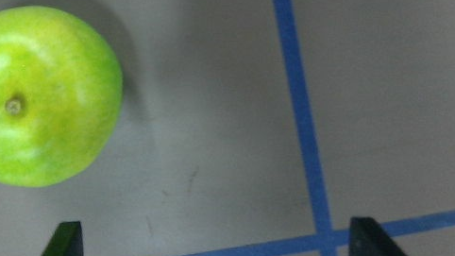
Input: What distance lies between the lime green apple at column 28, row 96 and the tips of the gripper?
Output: about 9.5 cm
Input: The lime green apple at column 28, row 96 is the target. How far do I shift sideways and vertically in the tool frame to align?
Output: 7.8 cm left, 4.3 cm up
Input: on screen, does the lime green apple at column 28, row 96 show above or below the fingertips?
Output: above
